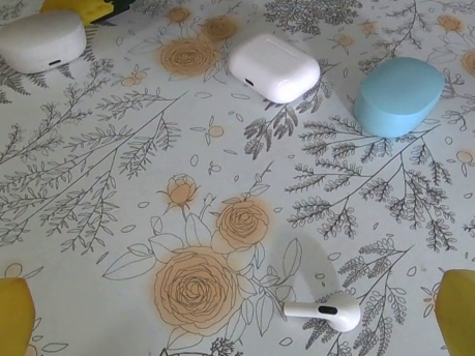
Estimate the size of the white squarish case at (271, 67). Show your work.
Physical size ≈ 5.7 cm
Endpoints: (236, 47), (309, 89)
Apparent size = √((309 - 236)² + (89 - 47)²) = 84 px
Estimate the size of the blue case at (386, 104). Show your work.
Physical size ≈ 5.7 cm
Endpoints: (363, 129), (427, 64)
Apparent size = √((427 - 363)² + (129 - 64)²) = 91 px
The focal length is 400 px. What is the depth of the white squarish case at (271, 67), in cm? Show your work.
Distance from the camera = focal length × physical size / apparent size = 400 × 5.7 / 84 = 27.1 cm
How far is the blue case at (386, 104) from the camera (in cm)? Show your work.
Distance from the camera = focal length × physical size / apparent size = 400 × 5.7 / 91 = 25.1 cm
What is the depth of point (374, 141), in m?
0.245
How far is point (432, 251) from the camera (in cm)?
19.9
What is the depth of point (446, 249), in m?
0.199
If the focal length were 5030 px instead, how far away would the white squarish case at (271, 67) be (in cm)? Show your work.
Distance from the camera = focal length × physical size / apparent size = 5030 × 5.7 / 84 = 341.3 cm
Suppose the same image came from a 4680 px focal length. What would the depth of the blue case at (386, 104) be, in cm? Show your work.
Distance from the camera = focal length × physical size / apparent size = 4680 × 5.7 / 91 = 293.1 cm
